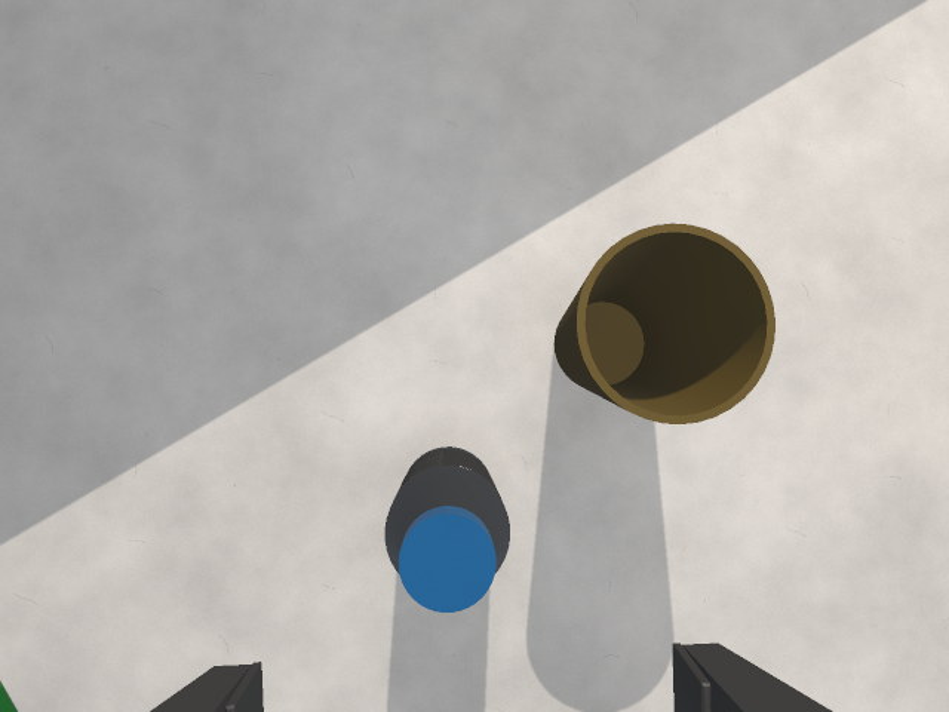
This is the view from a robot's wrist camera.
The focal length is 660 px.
Looking down the gripper's axis, the fingertips are behind the bottle by 84 mm.
To center the cup on the tool axis, the gripper moves 96 mm right and 70 mm up.
The arm's lateral step to align the jaws with the bottle is 5 mm left.
